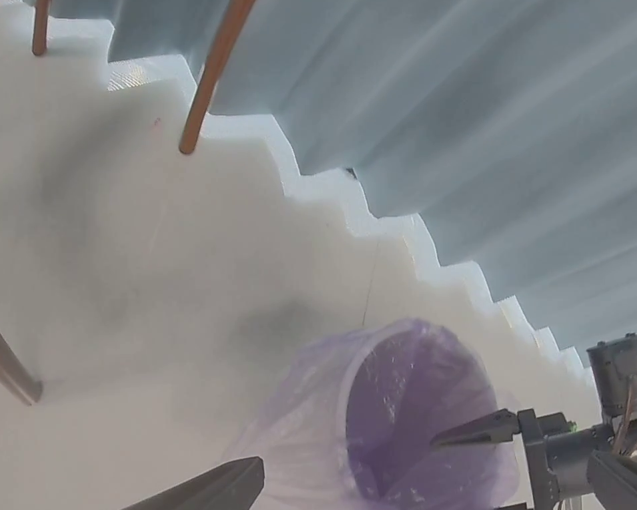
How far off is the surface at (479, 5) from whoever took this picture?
roughly 36 cm
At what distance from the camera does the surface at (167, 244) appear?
roughly 52 cm
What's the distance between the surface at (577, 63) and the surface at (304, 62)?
roughly 44 cm
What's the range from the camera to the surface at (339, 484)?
roughly 24 cm
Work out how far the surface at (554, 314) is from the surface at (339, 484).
roughly 87 cm
